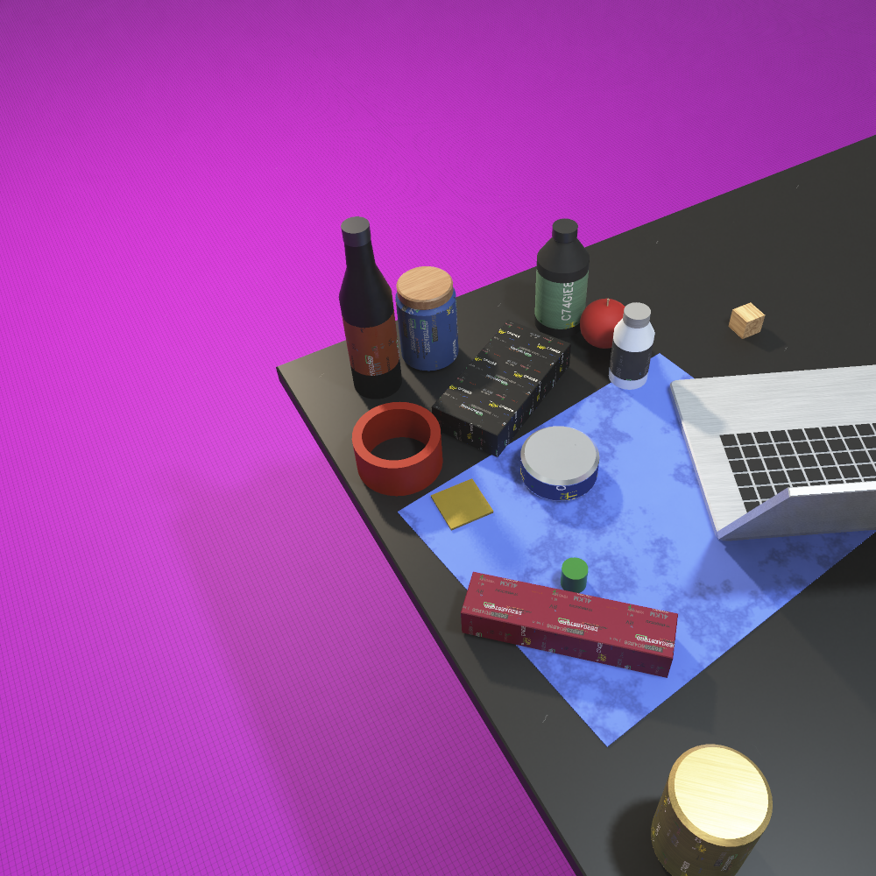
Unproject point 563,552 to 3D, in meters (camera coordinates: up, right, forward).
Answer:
(-0.118, 0.130, 0.924)

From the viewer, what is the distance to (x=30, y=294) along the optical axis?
227.7 cm

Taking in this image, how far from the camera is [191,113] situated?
285.6 centimetres

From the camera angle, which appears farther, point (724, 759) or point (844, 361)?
point (844, 361)

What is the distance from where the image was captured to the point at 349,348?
104.5 cm

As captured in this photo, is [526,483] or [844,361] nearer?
[526,483]

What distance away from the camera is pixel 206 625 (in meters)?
1.610

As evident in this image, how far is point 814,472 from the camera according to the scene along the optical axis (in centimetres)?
95.9

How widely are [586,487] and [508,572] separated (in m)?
0.130

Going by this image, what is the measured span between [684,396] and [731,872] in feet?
1.735

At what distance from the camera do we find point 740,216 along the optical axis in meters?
1.293

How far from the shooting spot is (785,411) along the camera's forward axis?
1.021 metres

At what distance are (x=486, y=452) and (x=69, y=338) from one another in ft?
4.919

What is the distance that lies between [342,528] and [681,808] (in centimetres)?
115.4

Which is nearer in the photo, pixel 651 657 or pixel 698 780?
pixel 698 780

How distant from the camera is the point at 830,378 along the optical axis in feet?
3.449

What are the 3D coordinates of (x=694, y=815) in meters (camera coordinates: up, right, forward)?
(-0.270, 0.183, 0.640)
